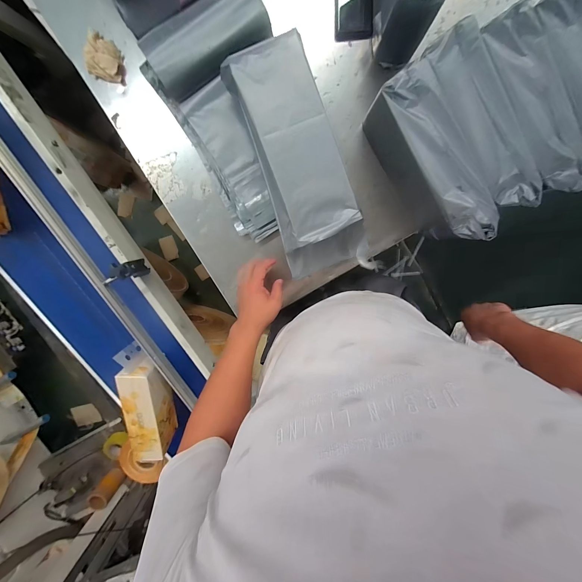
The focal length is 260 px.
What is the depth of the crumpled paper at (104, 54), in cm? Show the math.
Endpoints: (96, 31), (96, 79)
True size: about 10.2 cm
Size in pixels = 79 - 31 = 48 px
Distance = focal length * true size / size in pixels = 260 * 10.2 / 48 = 55.2 cm
